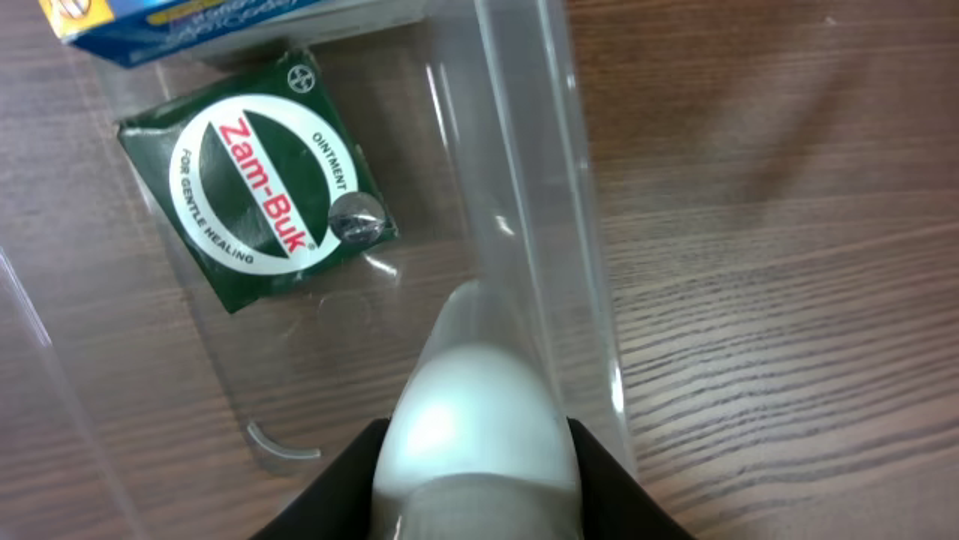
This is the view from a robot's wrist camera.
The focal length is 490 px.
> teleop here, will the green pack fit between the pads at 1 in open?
nope
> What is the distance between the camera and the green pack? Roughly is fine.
Estimated at 6 in.
